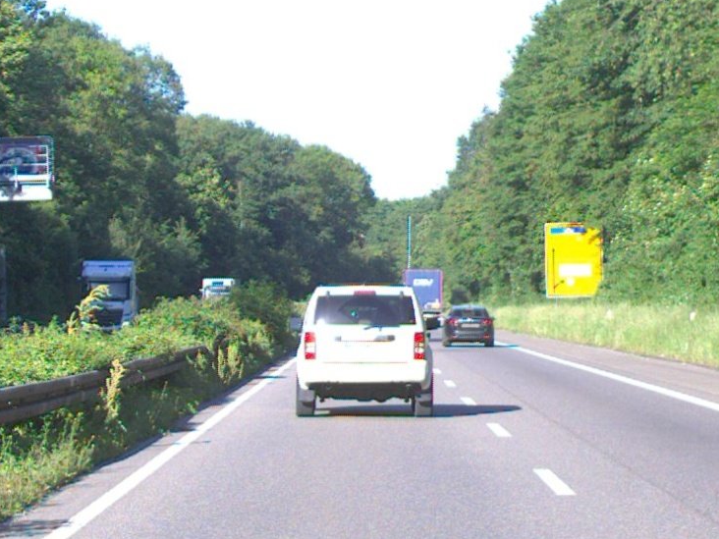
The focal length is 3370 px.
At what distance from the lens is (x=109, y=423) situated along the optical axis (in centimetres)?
3331

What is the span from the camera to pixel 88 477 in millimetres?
27593

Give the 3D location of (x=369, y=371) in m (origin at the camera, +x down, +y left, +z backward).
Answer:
(1.30, -0.14, -43.19)

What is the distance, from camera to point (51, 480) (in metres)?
25.7

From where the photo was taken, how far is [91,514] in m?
23.7

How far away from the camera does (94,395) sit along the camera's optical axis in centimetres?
3377

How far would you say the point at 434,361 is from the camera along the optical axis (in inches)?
1702

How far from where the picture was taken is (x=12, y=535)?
21.5 metres

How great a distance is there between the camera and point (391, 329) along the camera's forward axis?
43.2 metres

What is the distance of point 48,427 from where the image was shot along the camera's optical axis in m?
30.9
